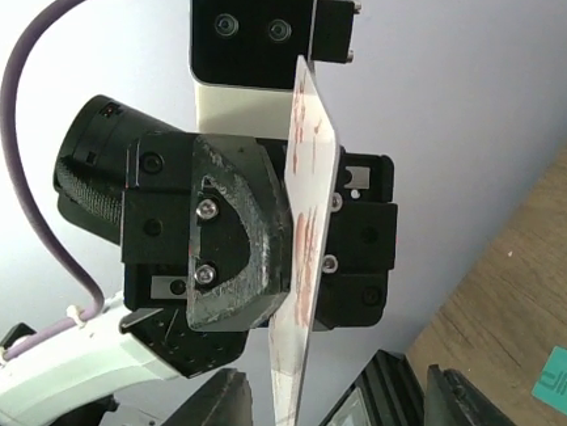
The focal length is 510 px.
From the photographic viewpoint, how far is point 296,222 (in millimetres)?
115

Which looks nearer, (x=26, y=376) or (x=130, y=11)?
(x=26, y=376)

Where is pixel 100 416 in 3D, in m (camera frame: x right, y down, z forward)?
(-0.163, 0.182, 0.470)

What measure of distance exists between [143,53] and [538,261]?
528 millimetres

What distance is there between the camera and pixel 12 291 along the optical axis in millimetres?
744

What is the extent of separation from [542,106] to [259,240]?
693 mm

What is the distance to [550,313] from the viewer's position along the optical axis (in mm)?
511

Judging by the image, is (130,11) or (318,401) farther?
(318,401)

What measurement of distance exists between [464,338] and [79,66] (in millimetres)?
573

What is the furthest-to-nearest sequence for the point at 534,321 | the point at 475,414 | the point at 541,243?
the point at 541,243
the point at 534,321
the point at 475,414

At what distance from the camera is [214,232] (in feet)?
0.566

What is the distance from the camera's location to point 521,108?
68.6 cm

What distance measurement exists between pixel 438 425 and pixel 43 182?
0.684 metres

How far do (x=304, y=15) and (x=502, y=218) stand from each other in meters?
0.646

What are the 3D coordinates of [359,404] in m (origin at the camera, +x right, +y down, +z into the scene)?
(0.115, 0.288, 0.759)

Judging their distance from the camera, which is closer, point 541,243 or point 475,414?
point 475,414

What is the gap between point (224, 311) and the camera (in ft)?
0.493

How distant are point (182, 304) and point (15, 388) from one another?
25.8cm

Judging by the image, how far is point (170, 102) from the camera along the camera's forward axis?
2.128 ft

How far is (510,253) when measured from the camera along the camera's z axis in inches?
24.58

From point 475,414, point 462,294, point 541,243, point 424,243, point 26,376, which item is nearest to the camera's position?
point 475,414

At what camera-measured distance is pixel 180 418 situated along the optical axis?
0.073 m

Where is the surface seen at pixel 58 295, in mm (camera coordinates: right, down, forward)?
(-316, 117, 749)
